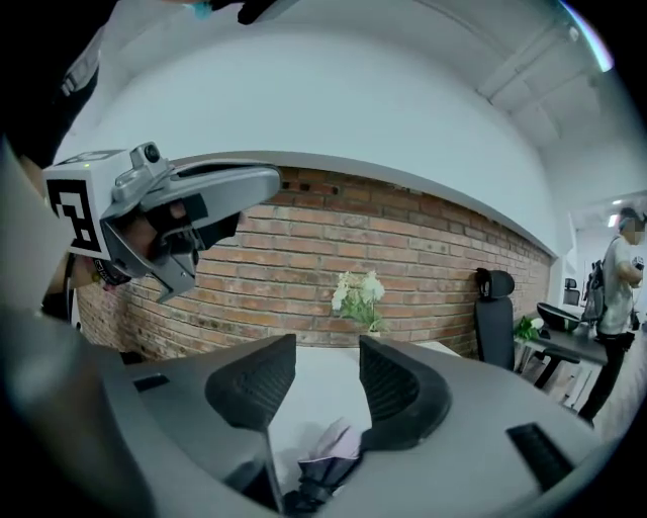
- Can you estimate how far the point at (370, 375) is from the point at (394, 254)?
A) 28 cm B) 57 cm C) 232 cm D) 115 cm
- B)
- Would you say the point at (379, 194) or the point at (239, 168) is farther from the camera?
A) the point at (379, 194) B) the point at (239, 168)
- A)
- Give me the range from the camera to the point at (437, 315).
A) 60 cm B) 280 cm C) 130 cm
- A)
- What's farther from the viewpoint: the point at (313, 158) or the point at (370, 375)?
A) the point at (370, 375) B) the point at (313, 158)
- B)
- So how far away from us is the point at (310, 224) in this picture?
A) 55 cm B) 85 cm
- A)
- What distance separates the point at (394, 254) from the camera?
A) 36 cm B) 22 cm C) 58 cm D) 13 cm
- C)
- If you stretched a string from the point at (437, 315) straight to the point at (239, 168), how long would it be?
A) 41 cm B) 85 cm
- B)
